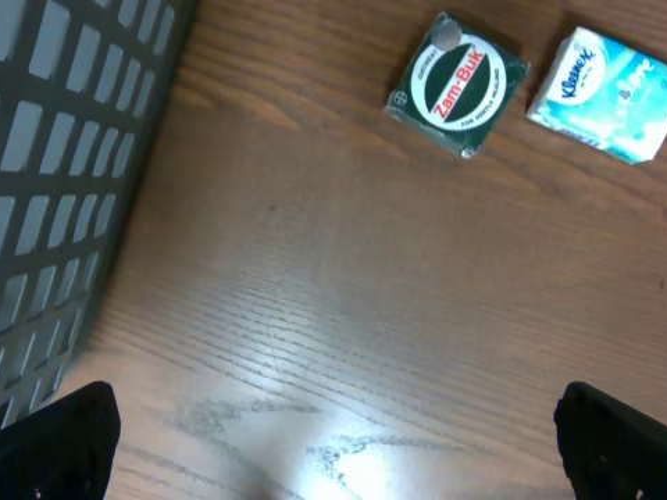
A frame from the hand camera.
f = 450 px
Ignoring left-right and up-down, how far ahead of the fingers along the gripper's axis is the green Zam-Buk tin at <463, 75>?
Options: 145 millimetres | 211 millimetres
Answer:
211 millimetres
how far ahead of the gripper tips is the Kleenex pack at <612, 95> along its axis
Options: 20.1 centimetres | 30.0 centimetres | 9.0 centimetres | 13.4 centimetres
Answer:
20.1 centimetres
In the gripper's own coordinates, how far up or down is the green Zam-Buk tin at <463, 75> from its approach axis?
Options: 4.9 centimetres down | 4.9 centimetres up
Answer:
4.9 centimetres up
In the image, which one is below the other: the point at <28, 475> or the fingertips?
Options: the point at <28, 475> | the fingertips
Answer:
the point at <28, 475>
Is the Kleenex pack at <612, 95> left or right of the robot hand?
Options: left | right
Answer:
right
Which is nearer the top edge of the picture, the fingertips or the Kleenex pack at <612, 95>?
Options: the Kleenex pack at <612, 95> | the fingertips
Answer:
the Kleenex pack at <612, 95>
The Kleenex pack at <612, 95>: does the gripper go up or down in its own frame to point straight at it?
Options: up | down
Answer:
up
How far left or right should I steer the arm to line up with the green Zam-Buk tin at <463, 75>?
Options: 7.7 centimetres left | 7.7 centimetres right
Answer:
7.7 centimetres right
